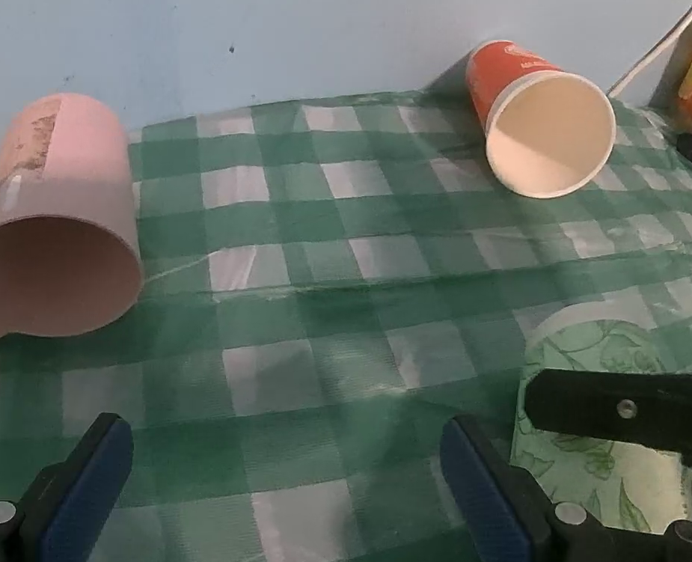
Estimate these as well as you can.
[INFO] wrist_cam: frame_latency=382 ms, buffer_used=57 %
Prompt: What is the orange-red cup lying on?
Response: A green and white checked tablecloth

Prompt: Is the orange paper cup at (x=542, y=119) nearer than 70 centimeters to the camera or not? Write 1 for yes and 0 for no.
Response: 1

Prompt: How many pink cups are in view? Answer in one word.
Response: One

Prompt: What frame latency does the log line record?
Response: The log line records a frame latency of 382 ms.

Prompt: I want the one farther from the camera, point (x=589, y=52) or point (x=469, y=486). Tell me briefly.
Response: Point (x=589, y=52) is deeper.

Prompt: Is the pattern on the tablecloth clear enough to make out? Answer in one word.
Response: Yes

